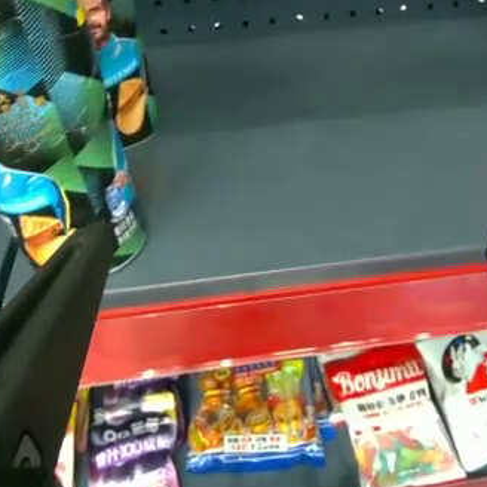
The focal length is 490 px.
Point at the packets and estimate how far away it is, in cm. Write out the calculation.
Position in the image: (388, 417)
Opposite edges: (349, 431), (436, 404)
Span in the image = √((436 − 349)² + (431 − 404)²) = 91 px
Actual span ≈ 11.0 cm
Depth = focal length × actual span / span in the image = 490 × 11.0 / 91 = 59.2 cm
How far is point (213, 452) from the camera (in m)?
0.566
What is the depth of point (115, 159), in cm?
22.9
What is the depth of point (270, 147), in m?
0.328
